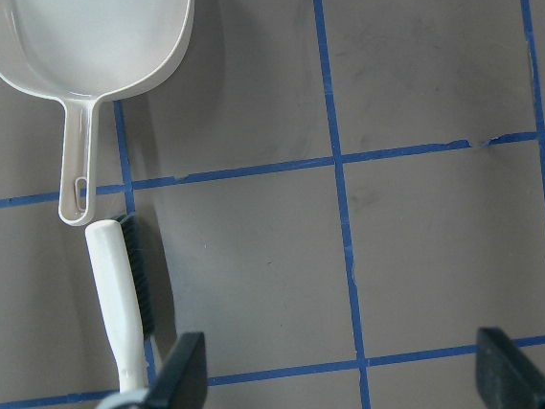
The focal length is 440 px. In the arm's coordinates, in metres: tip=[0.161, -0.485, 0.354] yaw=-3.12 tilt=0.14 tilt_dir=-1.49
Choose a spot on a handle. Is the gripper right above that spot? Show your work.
Handle: at (77, 207)
Where the gripper would land: (320, 242)
Offset right in the image ~ -0.253 m
Offset up in the image ~ 0.044 m
Image right, in the arm's axes = (cos(yaw), sin(yaw)) = (cos(-3.12), sin(-3.12)) = (-1.000, -0.022)
Image up, in the arm's axes = (-sin(yaw), cos(yaw)) = (0.022, -1.000)
Move = offset right * image right + offset up * image up = -0.253 * (-1.000, -0.022) + 0.044 * (0.022, -1.000) = (0.254, -0.038) m
Target = tip + move = (0.161, -0.485) + (0.254, -0.038) = (0.415, -0.523) m
Distance to move = sqrt(0.254**2 + (-0.038)**2) = 0.257 m
Lined up (within 0.02 m)? 0.257 >= 0.02, so no
